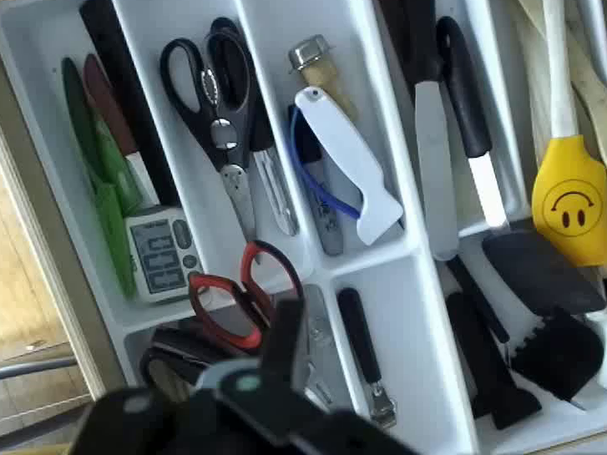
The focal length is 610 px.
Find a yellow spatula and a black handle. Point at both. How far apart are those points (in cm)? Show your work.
Yellow spatula: pixel (570, 195), depth ≈ 49.9 cm
Black handle: pixel (459, 72), depth ≈ 52.3 cm
Difference across the image ≈ 13.8 cm
Depth difference = 52.3 - 49.9 = 2.4 cm
Total distance = √(difference across the image² + depth difference²) = √(13.8² + 2.4²) = 14.0 cm
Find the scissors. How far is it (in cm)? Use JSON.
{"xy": [218, 122], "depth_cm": 52.6}
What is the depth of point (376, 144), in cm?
55.0
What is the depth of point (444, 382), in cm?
60.5
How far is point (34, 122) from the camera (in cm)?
48.9
